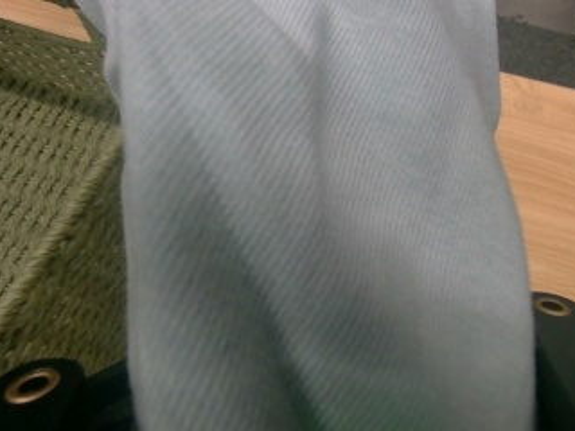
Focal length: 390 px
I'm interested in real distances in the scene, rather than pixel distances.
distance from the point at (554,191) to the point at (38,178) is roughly 398 mm
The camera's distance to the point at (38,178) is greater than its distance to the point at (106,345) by 87 mm.
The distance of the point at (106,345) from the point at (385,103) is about 216 mm.
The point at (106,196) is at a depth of 182 mm.
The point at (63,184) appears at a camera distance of 305 mm.
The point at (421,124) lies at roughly 65 mm from the camera.
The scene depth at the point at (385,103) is 65 mm.
